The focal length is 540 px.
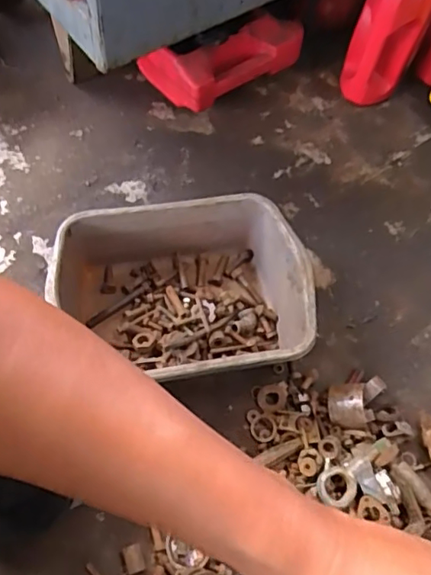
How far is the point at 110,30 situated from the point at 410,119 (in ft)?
1.863

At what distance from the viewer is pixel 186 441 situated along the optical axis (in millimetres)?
240

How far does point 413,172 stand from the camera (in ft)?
3.195

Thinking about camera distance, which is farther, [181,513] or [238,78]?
[238,78]

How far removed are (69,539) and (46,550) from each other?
29 millimetres

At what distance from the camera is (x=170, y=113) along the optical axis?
99.8 cm

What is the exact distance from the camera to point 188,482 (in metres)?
0.234

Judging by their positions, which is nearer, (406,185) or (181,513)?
(181,513)

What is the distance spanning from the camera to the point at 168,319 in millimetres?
797

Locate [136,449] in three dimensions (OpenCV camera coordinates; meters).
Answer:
(-0.034, 0.068, 0.232)

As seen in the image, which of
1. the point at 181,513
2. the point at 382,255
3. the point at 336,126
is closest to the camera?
the point at 181,513

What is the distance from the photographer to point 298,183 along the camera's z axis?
3.127 feet

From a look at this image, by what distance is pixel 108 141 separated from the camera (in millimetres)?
958

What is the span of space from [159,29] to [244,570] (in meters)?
0.747

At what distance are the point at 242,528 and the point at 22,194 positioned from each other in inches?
30.77

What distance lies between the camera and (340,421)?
756 millimetres

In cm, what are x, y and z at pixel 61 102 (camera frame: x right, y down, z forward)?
(-27.8, -33.4, 95.1)

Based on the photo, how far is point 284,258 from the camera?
777mm

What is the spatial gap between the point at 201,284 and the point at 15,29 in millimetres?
650

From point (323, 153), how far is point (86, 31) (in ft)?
1.474

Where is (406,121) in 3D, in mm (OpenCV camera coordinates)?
(348, -307, 1008)

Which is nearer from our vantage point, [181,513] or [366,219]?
[181,513]

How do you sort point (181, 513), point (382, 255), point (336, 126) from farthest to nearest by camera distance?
point (336, 126) > point (382, 255) > point (181, 513)
